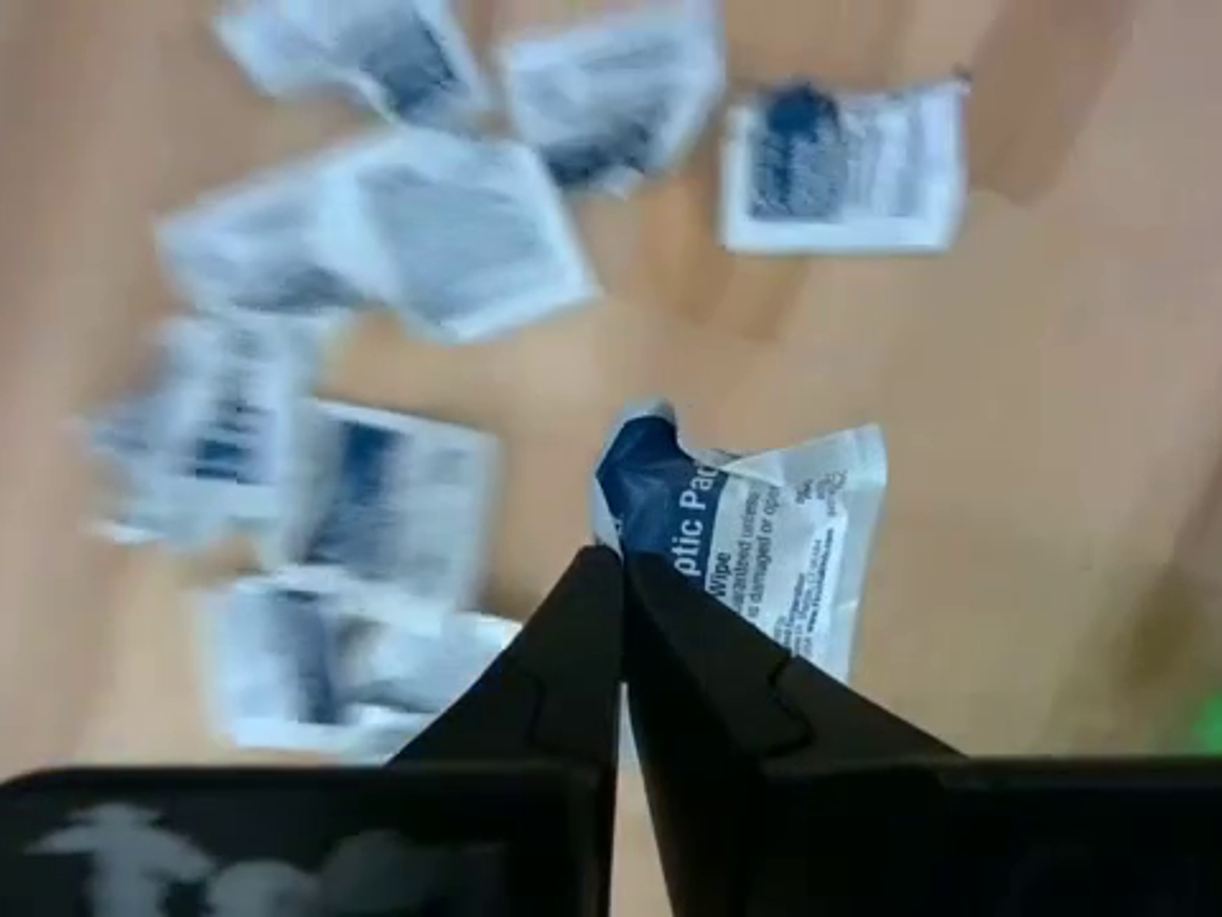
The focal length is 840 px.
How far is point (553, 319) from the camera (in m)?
0.20
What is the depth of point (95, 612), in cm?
23.6
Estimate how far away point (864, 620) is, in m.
0.21
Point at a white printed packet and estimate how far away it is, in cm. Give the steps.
Pixel: (617, 85)
Edges: (517, 129), (725, 79)
Apparent span = sqrt((725 - 517)^2 + (129 - 79)^2) = 214 px
Physical span ≈ 4.7 cm
Distance from the camera = focal length * physical span / apparent span = 840 * 4.7 / 214 = 18.4 cm
